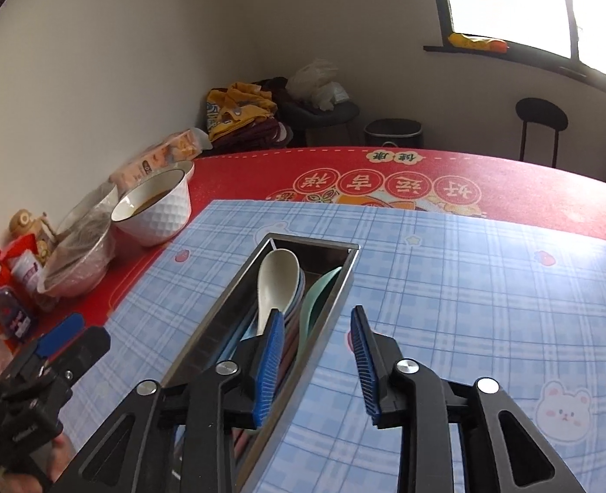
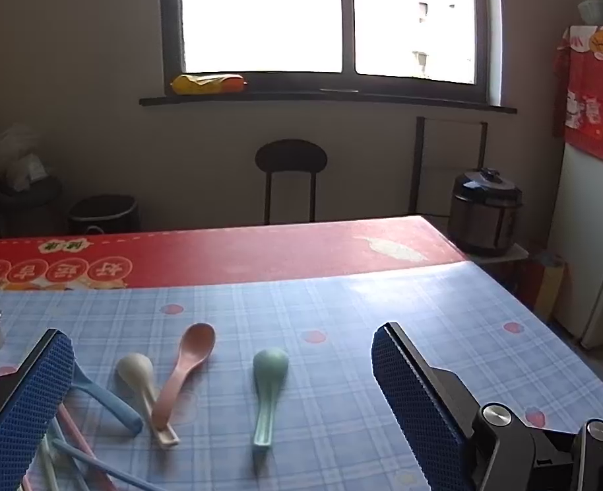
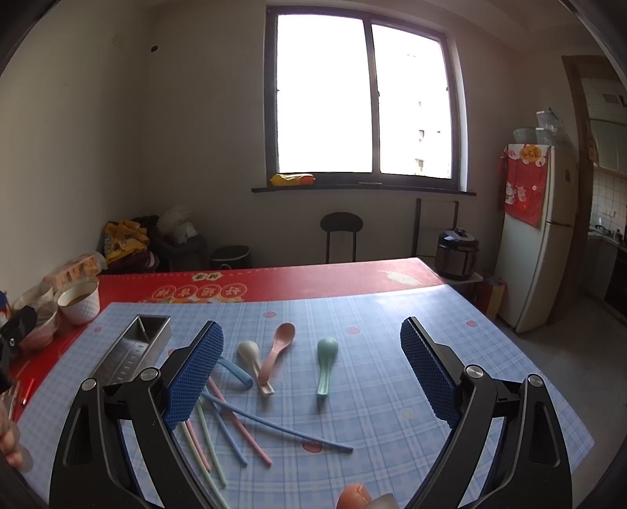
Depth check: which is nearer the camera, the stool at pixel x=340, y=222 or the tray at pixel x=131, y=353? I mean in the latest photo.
the tray
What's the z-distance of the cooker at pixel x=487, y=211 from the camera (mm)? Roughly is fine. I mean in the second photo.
1280 mm
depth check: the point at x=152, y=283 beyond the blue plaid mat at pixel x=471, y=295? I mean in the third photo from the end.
yep
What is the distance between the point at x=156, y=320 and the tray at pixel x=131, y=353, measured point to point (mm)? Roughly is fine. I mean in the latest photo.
93 mm
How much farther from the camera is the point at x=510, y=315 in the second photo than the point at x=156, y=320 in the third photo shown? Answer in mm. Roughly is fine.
81 mm
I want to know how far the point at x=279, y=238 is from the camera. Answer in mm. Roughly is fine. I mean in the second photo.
706 mm
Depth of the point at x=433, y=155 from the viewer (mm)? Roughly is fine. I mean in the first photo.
410 mm
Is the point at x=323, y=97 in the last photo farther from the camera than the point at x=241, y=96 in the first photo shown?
yep
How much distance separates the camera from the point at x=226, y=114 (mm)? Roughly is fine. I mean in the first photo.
764 mm
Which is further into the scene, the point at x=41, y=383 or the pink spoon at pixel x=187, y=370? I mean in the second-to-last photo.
the pink spoon at pixel x=187, y=370
